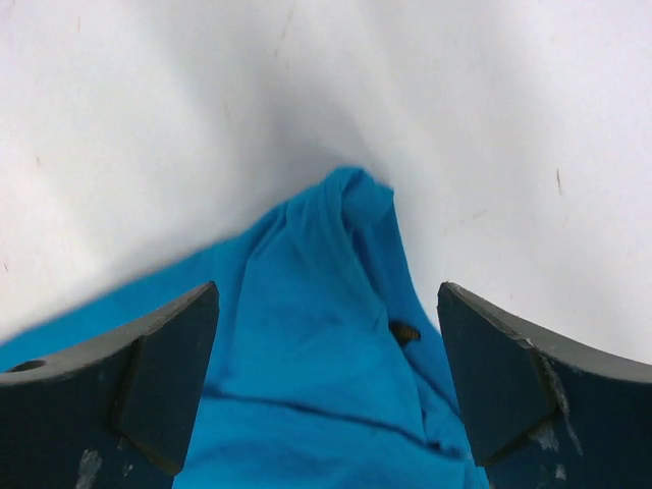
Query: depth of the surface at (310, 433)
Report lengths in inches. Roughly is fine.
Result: 10 in.
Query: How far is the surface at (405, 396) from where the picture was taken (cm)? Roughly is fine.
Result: 24 cm.
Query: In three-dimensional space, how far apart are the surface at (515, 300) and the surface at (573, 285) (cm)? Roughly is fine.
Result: 3 cm.
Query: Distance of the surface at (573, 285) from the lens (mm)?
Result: 228 mm.
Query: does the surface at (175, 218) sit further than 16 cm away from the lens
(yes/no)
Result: Yes.
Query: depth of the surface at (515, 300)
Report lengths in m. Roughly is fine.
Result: 0.23 m.
